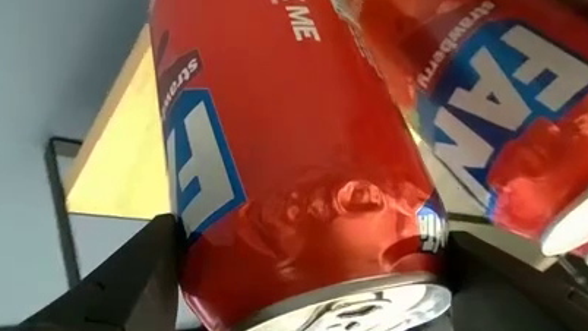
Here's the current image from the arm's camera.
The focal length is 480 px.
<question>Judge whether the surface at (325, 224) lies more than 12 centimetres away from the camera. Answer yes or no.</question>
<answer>no</answer>
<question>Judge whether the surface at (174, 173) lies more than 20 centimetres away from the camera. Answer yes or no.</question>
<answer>no</answer>
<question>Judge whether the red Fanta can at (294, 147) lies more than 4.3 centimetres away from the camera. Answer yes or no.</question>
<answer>yes</answer>
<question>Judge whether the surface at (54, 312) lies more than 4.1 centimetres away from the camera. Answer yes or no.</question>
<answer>yes</answer>
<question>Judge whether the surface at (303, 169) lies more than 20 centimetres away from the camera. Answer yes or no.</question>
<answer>no</answer>
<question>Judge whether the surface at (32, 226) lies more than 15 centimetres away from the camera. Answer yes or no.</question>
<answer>yes</answer>
